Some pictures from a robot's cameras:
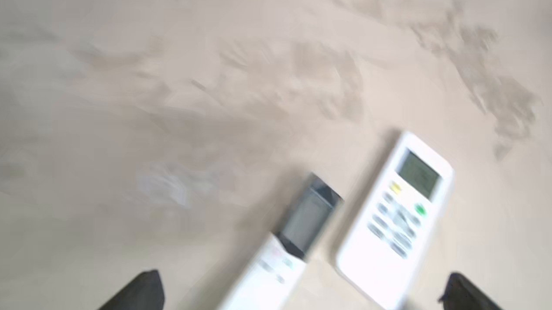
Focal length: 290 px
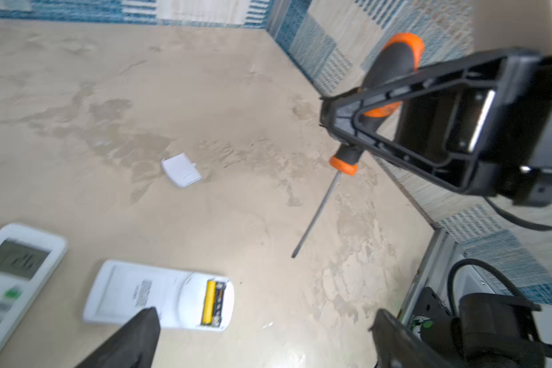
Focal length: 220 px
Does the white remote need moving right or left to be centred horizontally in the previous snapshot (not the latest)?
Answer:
left
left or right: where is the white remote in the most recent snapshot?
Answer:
left
